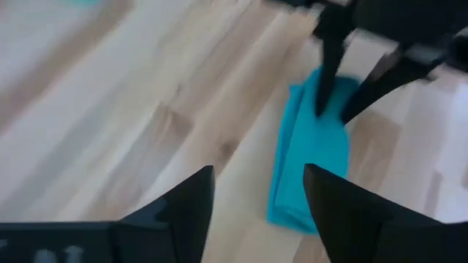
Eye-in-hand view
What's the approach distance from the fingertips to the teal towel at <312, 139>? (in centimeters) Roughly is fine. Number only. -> 9
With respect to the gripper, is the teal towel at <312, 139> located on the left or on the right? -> right
